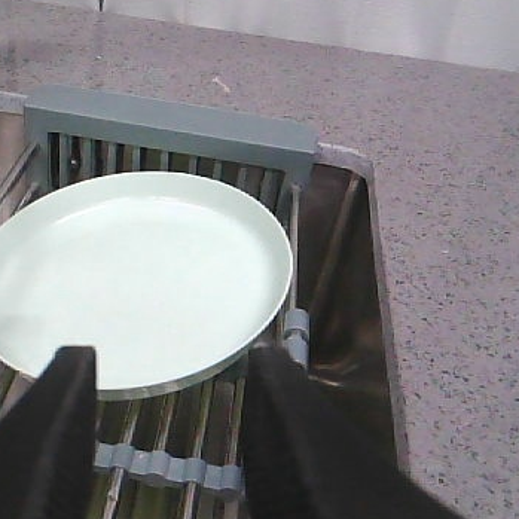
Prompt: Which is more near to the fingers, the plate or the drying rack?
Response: the drying rack

